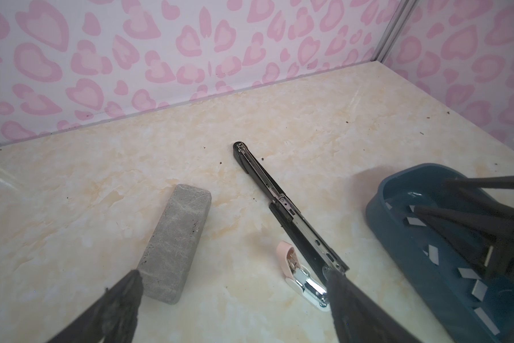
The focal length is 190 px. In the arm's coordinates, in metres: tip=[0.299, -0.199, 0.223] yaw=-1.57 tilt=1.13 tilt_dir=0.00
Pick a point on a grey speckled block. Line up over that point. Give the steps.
Grey speckled block: pixel (168, 256)
Going straight down, the gripper lands at: (229, 314)
Offset right in the image ≈ -0.087 m
Offset up in the image ≈ 0.063 m
Image right, in the arm's axes = (cos(yaw), sin(yaw)) = (cos(-1.57), sin(-1.57)) = (0.001, -1.000)
Image up, in the arm's axes = (-sin(yaw), cos(yaw)) = (1.000, 0.001)
Move = offset right × image right + offset up × image up = -0.087 × (0.001, -1.000) + 0.063 × (1.000, 0.001) = (0.063, 0.087) m
New position = tip + move = (0.299, -0.199) + (0.063, 0.087) = (0.362, -0.112) m
Distance to move = √(0.063² + 0.087²) = 0.107 m
Lined up before the move (within 0.02 m)? 0.107 ≥ 0.02, so no
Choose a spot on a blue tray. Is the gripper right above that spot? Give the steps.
Blue tray: pixel (414, 186)
Going straight down, the gripper lands at: (229, 314)
Offset right in the image ≈ 0.339 m
Offset up in the image ≈ 0.175 m
Image right, in the arm's axes = (cos(yaw), sin(yaw)) = (cos(-1.57), sin(-1.57)) = (0.001, -1.000)
Image up, in the arm's axes = (-sin(yaw), cos(yaw)) = (1.000, 0.001)
Move = offset right × image right + offset up × image up = 0.339 × (0.001, -1.000) + 0.175 × (1.000, 0.001) = (0.175, -0.339) m
New position = tip + move = (0.299, -0.199) + (0.175, -0.339) = (0.474, -0.538) m
Distance to move = √(0.175² + (-0.339)²) = 0.382 m
Lined up (within 0.02 m)? 0.382 ≥ 0.02, so no
